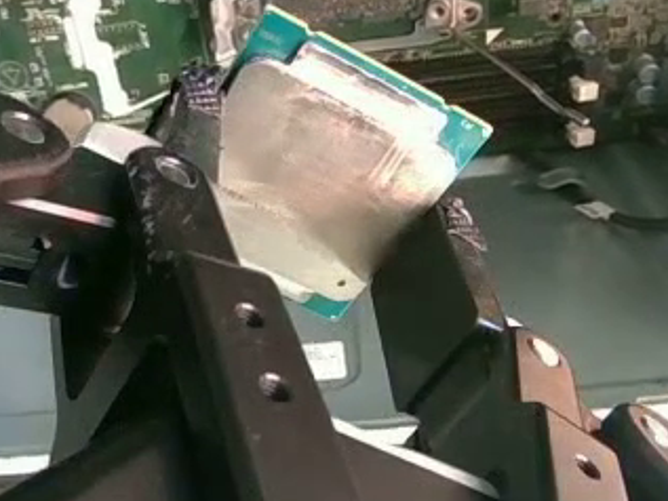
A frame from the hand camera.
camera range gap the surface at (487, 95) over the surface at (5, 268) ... 0.236 metres
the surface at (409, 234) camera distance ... 0.152 metres
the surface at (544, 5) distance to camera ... 0.309 metres
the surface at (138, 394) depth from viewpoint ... 0.090 metres
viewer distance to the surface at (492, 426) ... 0.109 metres
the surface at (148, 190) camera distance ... 0.107 metres
